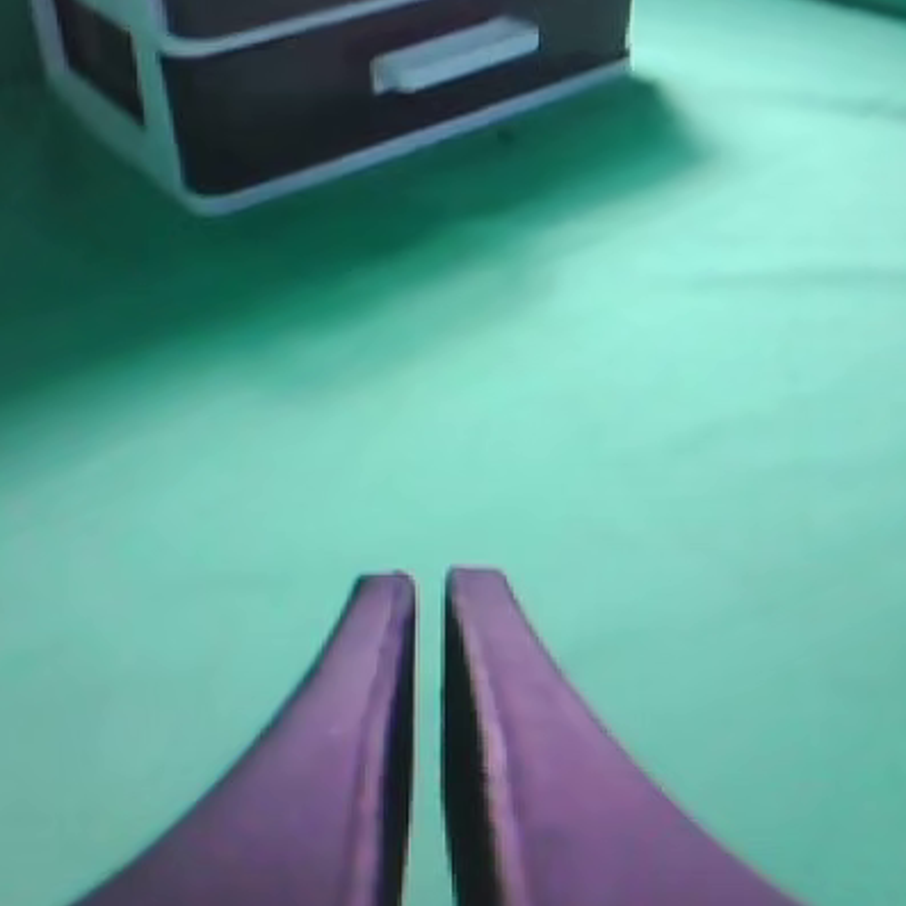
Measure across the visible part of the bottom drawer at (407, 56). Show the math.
Real size ~ 7.6 cm
Endpoints: (396, 10), (424, 128)
Apparent size = sqrt((424 - 396)**2 + (128 - 10)**2) = 121 px
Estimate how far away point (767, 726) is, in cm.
35.7
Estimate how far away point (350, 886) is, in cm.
6.6
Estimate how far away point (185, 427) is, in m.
0.48
